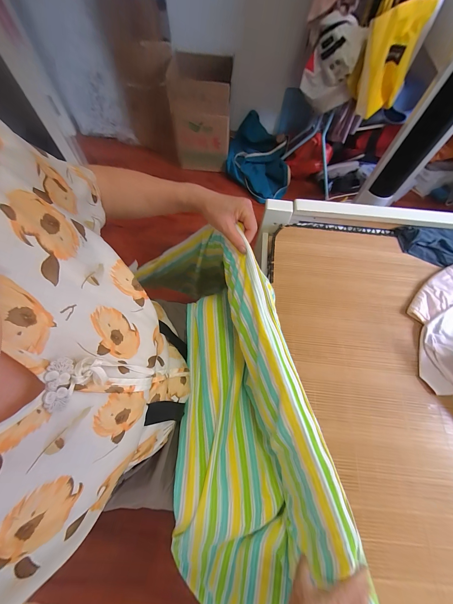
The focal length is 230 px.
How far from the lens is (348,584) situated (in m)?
0.323

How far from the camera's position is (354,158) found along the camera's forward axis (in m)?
1.390

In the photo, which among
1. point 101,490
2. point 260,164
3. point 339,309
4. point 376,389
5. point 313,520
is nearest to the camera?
point 101,490

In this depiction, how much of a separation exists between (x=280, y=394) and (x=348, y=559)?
9.61 inches

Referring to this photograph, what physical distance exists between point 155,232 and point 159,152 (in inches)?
31.65

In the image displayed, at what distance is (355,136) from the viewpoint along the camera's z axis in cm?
139.4

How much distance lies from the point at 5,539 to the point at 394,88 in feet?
5.606

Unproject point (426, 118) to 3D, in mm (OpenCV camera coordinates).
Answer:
(767, -706, 877)

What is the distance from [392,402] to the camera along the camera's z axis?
625mm

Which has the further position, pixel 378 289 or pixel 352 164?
pixel 352 164

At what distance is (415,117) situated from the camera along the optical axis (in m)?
0.889

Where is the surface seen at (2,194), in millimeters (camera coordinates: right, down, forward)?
(-187, -90, 191)

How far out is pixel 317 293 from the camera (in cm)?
74.1

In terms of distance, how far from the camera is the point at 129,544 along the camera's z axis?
2.536 feet

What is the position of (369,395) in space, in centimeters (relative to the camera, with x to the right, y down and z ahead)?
(39.4, 25.9, 63.1)

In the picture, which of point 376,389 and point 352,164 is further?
point 352,164

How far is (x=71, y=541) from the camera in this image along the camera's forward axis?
9.14 inches

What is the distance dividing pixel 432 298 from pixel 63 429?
0.965 m

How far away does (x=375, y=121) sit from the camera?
1.313m

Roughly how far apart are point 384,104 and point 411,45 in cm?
21.7

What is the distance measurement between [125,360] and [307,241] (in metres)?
0.728

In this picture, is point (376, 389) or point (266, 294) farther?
point (376, 389)

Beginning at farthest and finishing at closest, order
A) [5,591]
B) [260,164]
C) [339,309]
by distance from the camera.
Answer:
[260,164], [339,309], [5,591]
